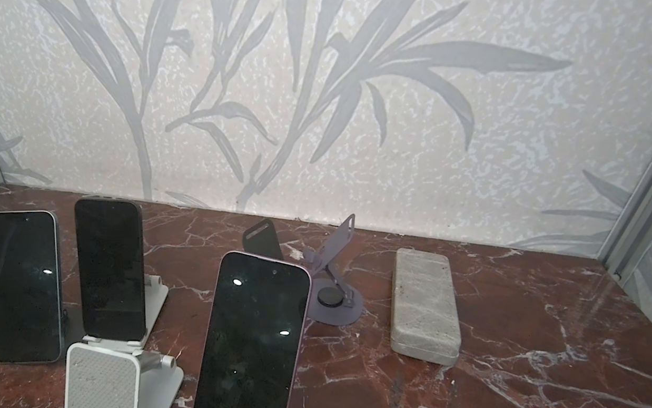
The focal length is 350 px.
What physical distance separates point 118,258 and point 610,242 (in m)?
0.716

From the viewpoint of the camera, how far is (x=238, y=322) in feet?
0.814

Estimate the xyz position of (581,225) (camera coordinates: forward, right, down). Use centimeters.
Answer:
(66.0, 38.8, 3.8)

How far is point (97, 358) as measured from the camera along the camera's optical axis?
0.775 ft

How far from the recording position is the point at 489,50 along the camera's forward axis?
1.884 ft

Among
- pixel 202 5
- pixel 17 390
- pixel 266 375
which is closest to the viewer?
pixel 266 375

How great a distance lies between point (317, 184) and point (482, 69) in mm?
282

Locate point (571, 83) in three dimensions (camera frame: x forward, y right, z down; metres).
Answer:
(0.586, 0.319, -0.147)

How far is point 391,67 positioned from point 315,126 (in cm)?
13.7

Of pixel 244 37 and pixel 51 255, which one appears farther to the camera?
pixel 244 37

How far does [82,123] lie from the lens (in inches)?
25.20

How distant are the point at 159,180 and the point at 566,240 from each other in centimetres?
72.2

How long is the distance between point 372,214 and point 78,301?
0.498m

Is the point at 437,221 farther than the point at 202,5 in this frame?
Yes

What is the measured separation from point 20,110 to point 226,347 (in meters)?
0.732

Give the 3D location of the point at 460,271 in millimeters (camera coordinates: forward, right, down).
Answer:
(565, 186, 95)

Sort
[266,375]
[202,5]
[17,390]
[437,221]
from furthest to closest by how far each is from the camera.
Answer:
[437,221], [202,5], [17,390], [266,375]

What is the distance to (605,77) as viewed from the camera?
582 millimetres

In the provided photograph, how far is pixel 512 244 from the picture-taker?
68.1 centimetres

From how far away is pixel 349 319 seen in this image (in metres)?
0.445

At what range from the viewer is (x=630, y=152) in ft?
2.021

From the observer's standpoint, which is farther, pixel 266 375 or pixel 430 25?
pixel 430 25

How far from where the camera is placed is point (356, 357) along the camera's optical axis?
397mm
